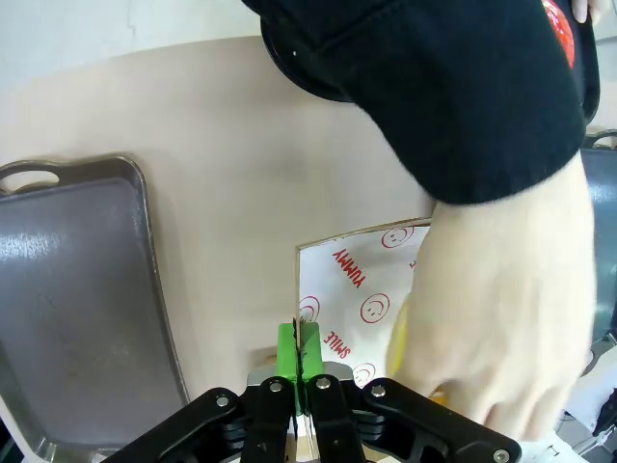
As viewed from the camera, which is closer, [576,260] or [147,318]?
[576,260]

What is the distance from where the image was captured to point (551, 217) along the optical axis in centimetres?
10.7

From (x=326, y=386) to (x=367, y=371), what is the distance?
3.12 inches

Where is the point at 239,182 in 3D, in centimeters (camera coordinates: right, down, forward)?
(-6.4, -5.0, 32.2)

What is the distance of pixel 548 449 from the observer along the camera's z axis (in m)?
0.55

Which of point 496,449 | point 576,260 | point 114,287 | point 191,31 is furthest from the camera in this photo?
point 114,287

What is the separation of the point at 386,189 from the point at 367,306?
20.4cm

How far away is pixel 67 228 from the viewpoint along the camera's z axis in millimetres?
297

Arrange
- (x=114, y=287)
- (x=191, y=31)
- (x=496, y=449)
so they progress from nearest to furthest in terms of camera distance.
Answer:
1. (x=496, y=449)
2. (x=191, y=31)
3. (x=114, y=287)

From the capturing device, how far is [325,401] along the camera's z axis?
94mm

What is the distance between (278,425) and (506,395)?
10.6 centimetres

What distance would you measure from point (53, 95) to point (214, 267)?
0.25 m

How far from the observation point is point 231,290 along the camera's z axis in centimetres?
34.2

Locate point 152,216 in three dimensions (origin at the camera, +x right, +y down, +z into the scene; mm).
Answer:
(-149, -19, 314)

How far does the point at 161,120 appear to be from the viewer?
0.30 meters

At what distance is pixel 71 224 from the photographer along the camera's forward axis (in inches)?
11.72

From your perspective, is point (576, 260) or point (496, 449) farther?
point (576, 260)

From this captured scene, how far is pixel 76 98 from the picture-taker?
0.28 m

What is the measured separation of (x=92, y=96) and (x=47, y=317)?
0.803 feet

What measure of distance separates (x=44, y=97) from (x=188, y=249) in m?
0.23

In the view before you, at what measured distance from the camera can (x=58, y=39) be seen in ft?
0.84

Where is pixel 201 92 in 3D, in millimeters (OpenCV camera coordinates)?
(-99, -135, 298)

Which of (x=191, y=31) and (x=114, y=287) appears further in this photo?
(x=114, y=287)
